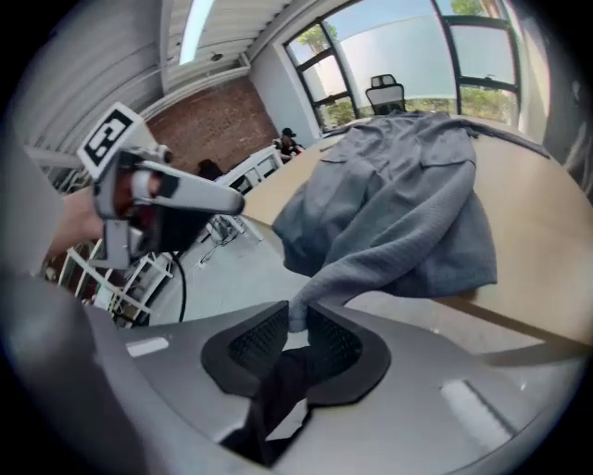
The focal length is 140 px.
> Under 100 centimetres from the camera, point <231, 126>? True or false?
False
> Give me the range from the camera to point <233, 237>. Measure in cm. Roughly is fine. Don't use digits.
One hundred ninety-seven centimetres
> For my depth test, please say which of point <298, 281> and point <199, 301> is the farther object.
Point <199, 301>
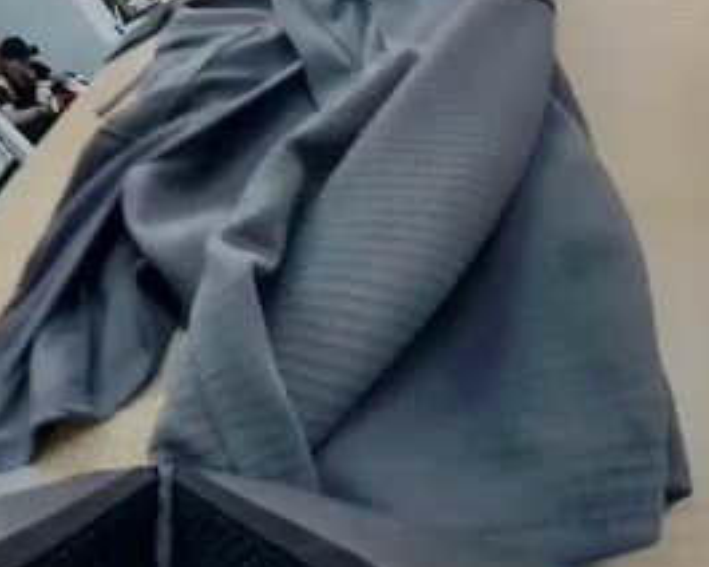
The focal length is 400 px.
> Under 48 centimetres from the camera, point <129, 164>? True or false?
True
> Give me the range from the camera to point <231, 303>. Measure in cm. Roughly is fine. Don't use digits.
Twelve centimetres
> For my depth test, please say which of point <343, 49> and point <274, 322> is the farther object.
Point <343, 49>
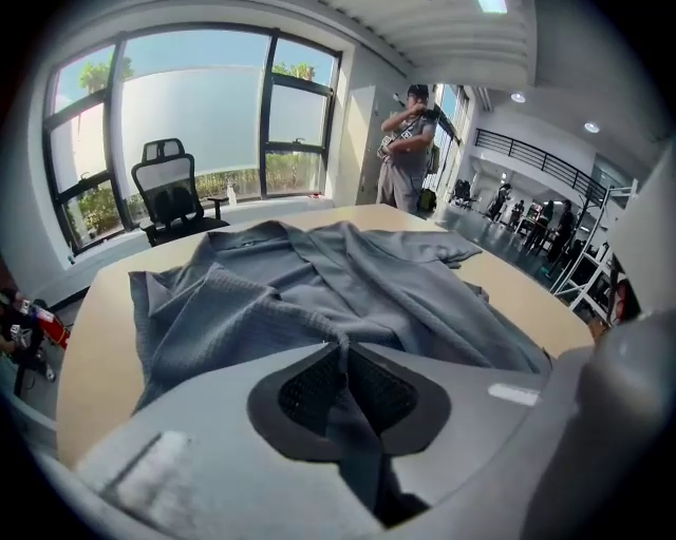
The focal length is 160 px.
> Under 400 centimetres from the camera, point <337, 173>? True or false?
True
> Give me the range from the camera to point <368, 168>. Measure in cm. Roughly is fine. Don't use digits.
One hundred sixty-seven centimetres
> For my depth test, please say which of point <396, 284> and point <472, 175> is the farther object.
Point <472, 175>
